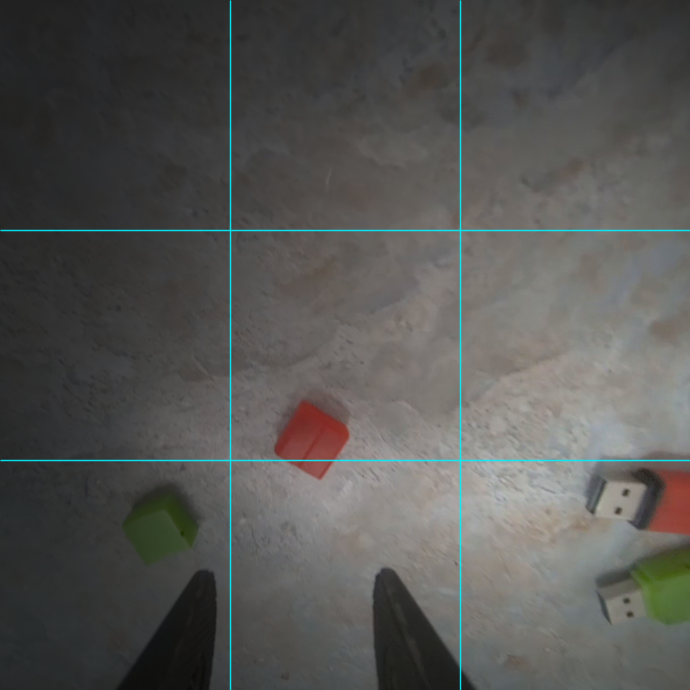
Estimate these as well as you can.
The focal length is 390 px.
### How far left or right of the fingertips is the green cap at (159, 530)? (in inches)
1.8 inches left

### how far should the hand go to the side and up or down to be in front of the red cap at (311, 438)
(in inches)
0.2 inches right / 0.7 inches up

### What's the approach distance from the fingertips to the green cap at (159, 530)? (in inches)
1.1 inches

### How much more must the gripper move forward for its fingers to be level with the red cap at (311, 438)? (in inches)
1.2 inches

